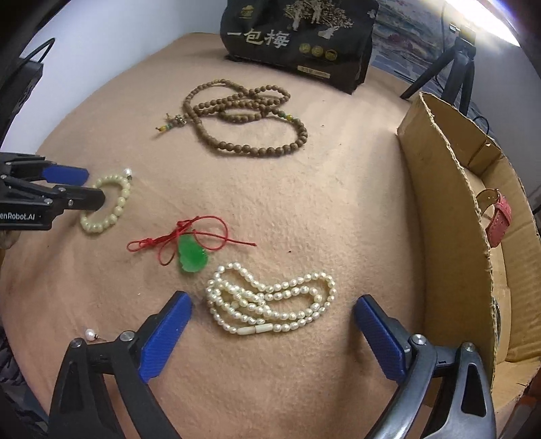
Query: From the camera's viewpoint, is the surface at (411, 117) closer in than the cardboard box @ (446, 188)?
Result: nope
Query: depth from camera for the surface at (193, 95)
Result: 19.1 cm
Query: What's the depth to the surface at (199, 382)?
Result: 8.8 cm
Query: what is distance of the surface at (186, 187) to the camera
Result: 13.7 cm
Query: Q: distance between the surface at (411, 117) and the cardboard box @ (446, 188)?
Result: 9.8 cm
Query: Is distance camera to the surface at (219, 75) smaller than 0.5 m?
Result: yep
